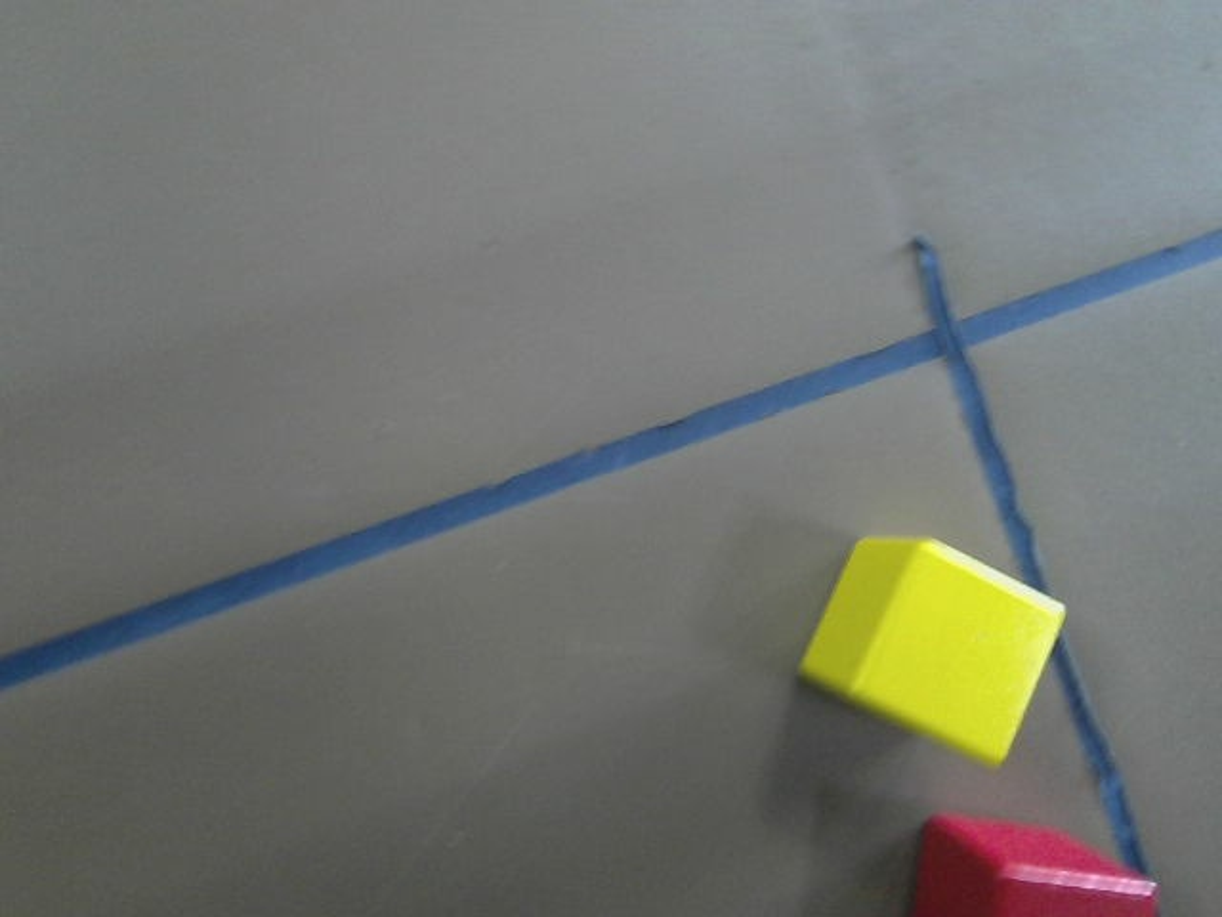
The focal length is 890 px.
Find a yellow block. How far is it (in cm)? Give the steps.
Location: (930, 639)
Opposite edges: (898, 720), (972, 559)
Size in pixels = √((972 − 898)² + (720 − 559)²) = 177 px
Real size ≈ 5.0 cm
Depth = focal length × real size / size in pixels = 890 × 5.0 / 177 = 25.1 cm
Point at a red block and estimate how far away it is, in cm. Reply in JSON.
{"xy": [982, 868], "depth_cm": 26.2}
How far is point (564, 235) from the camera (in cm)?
29.3
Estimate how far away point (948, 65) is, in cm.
30.8
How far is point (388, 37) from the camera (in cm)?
29.5
